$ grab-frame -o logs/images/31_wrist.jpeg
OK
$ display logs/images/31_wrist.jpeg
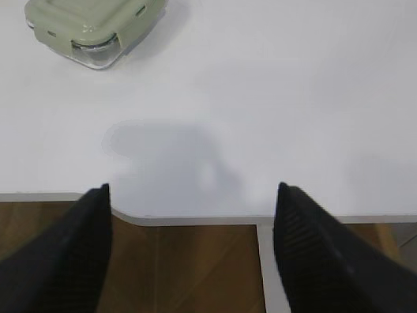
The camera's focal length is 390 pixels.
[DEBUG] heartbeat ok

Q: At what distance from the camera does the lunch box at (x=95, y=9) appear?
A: 369 millimetres
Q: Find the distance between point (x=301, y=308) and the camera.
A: 103 millimetres
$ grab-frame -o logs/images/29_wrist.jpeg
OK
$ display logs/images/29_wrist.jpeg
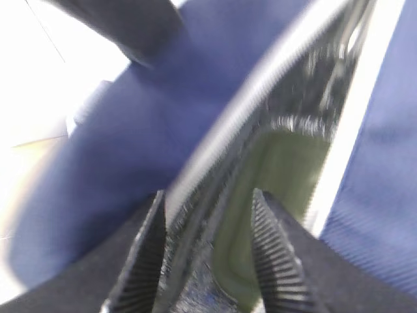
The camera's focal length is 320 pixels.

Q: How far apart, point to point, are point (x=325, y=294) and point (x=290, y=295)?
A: 13 millimetres
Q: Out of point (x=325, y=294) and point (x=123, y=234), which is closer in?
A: Point (x=325, y=294)
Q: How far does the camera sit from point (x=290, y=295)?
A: 72 millimetres
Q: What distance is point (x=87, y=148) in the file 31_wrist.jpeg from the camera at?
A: 355 millimetres
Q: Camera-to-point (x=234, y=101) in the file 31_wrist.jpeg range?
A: 394 millimetres
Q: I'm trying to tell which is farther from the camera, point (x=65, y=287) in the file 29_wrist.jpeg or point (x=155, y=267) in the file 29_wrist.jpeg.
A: Point (x=155, y=267) in the file 29_wrist.jpeg
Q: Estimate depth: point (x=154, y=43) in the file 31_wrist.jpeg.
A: 434 millimetres
